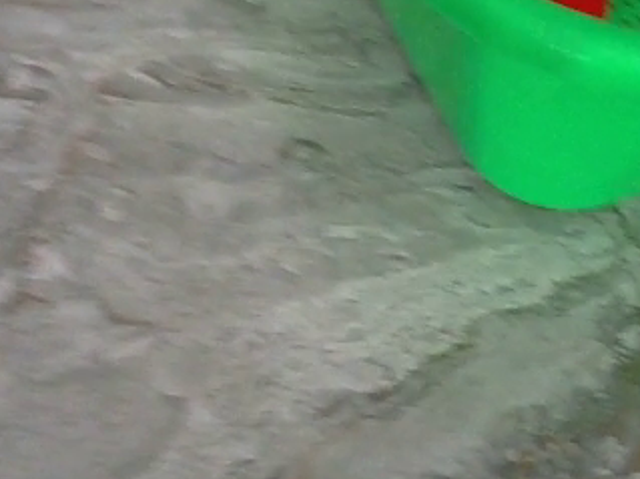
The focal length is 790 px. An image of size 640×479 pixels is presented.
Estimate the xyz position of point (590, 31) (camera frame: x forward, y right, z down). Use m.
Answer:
(0.153, 0.054, -0.042)

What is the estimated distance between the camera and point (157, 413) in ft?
0.686

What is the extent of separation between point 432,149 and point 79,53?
13.3 cm

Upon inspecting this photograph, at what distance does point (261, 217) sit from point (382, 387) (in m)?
0.068

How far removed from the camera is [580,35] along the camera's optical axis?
0.153 m

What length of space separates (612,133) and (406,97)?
3.86 inches

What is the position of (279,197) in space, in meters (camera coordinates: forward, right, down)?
(0.252, -0.013, -0.013)

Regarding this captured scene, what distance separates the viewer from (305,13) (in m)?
0.305

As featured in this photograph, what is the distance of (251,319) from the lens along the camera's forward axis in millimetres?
226

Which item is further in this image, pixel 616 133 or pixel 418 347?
pixel 418 347

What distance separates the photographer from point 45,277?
233 mm

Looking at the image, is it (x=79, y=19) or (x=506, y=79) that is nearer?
(x=506, y=79)

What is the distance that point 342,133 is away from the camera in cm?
26.9

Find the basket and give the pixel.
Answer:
[622, 107]

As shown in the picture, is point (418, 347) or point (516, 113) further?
point (418, 347)

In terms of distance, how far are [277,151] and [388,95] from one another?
47mm

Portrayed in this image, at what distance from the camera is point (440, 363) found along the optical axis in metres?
0.218

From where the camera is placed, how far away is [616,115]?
0.606 ft
